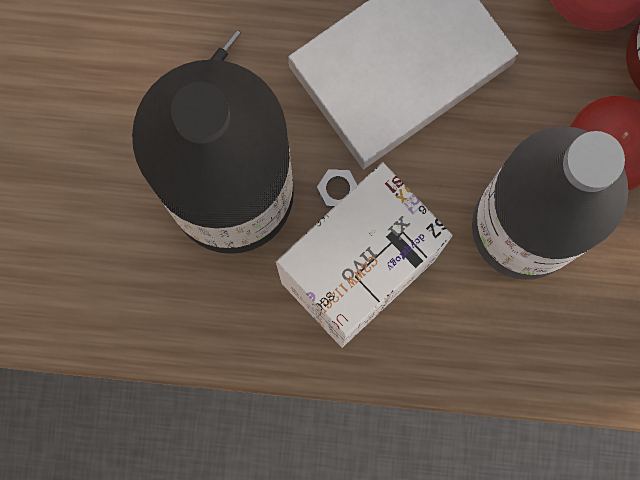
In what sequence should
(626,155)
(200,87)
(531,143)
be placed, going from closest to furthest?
(200,87) < (531,143) < (626,155)

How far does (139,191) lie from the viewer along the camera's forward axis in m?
1.18

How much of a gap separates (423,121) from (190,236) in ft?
0.59

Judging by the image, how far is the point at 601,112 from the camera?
1.12m

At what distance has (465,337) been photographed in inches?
45.80

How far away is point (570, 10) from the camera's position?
3.739 feet

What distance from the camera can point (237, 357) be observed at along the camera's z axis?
45.74 inches

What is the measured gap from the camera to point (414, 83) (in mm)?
1146

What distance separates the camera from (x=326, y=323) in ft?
3.52

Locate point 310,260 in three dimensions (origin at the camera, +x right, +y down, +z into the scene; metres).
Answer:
(-0.006, 0.012, 1.003)

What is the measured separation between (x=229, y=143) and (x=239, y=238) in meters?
0.20

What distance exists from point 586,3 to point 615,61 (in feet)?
0.24

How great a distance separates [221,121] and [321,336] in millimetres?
330

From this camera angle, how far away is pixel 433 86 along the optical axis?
3.760 feet

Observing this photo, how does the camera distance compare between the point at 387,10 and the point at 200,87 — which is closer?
the point at 200,87

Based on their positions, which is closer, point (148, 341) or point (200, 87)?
point (200, 87)

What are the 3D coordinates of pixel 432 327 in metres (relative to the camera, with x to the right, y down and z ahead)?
(0.079, 0.061, 1.164)
